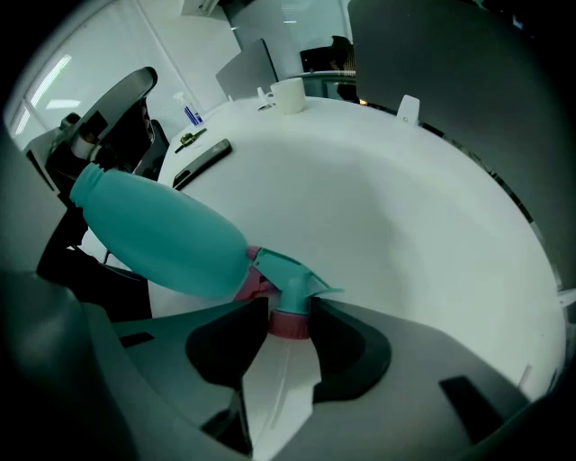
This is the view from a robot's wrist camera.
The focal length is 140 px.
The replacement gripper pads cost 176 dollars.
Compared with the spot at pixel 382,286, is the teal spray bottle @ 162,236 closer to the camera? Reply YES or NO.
YES.
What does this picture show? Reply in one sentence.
It shows a gripper at a teal spray bottle over a white table in an office-like room.
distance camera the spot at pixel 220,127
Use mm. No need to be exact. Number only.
411
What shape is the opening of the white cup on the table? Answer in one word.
Round
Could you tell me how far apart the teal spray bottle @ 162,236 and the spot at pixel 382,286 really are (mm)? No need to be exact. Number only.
166
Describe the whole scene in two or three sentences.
A gripper with black fingers is at the bottom of a wide-angle view, with a teal bottle and its pink-and-teal spray head lying sideways at its fingers. Beyond it is a white table with a white cup, a dark elongated object and a few small items near its far edge. Office-style chairs and grey panels stand around the table.
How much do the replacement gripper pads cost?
The replacement gripper pads cost 176 dollars.
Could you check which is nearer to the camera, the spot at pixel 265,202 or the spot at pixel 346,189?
spot at pixel 346,189
